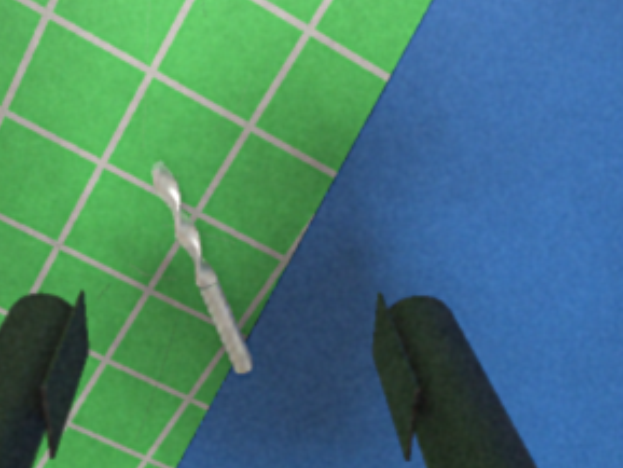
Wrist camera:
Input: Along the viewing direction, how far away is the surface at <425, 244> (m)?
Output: 0.216 meters
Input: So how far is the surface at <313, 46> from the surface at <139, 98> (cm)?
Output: 5.3 centimeters
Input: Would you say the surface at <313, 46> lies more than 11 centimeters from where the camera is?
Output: Yes
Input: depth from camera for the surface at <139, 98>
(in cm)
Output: 18.9 centimeters
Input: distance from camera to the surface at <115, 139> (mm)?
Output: 194 millimeters
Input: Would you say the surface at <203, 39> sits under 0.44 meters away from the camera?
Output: Yes
